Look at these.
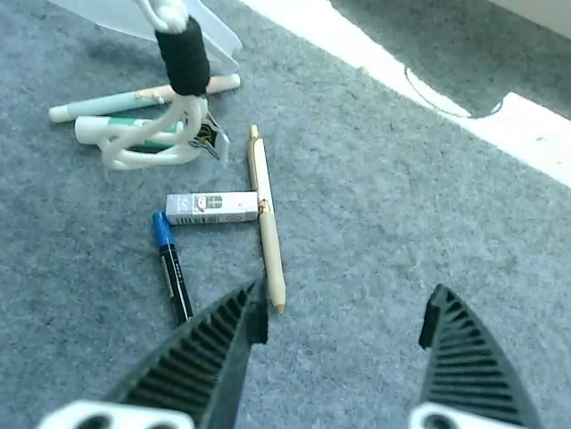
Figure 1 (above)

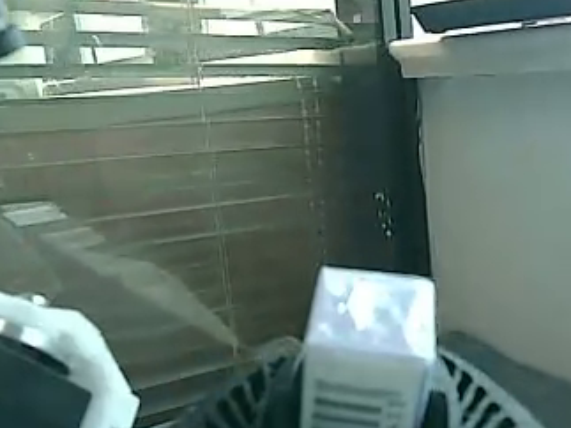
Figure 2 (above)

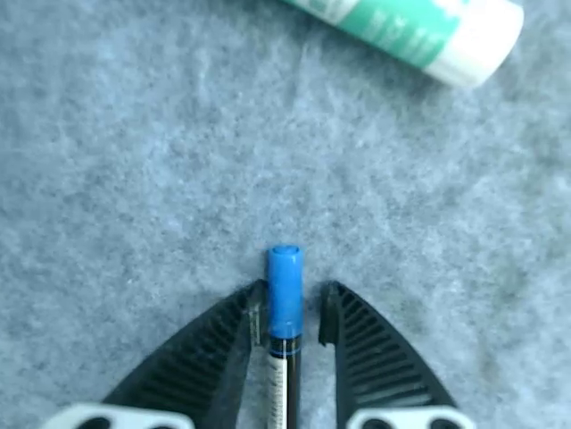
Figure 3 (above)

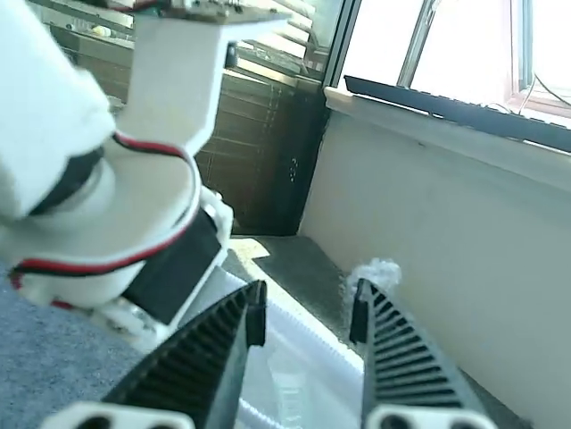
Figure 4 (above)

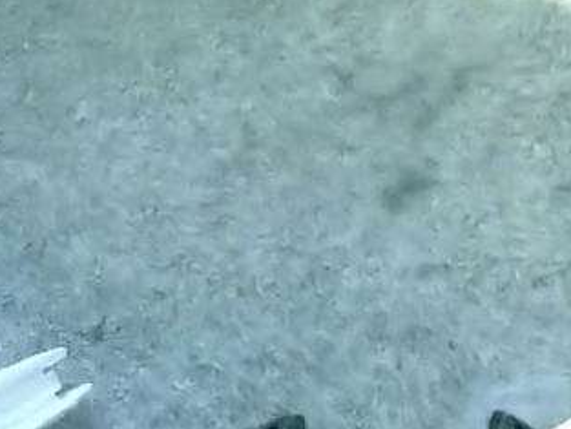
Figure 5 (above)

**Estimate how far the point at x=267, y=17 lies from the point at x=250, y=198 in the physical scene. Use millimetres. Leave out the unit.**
74

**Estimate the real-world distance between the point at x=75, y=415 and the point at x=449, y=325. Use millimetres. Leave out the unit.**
127

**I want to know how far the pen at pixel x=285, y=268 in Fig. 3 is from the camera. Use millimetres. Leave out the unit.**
106

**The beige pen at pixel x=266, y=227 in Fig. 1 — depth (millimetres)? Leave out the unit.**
268

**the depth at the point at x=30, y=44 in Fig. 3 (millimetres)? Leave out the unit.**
97

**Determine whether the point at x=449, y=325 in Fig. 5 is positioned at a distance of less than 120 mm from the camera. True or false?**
false

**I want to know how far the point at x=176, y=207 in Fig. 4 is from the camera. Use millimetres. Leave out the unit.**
104

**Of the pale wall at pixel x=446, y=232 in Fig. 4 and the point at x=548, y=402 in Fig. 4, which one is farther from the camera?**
pale wall at pixel x=446, y=232 in Fig. 4

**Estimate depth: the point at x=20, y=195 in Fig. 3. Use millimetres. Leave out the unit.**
109

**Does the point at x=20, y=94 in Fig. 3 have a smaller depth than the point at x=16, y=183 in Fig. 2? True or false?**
true

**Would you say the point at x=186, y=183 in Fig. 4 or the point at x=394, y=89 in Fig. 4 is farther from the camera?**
point at x=394, y=89 in Fig. 4

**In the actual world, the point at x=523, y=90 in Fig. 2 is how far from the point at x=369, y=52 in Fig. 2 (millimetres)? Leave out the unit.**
170

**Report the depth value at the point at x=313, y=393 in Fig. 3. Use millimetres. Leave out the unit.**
131

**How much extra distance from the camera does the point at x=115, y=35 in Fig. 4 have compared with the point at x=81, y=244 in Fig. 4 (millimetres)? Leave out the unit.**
441

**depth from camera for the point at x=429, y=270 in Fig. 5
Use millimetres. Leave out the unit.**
236

